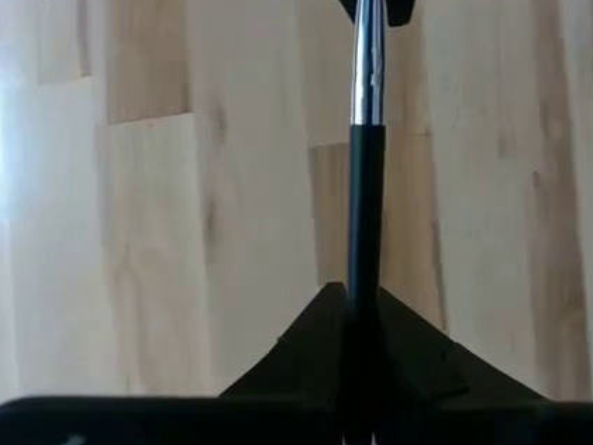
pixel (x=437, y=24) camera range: 15 centimetres
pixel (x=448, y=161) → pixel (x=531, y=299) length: 5 centimetres
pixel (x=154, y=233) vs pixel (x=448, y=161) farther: pixel (x=154, y=233)
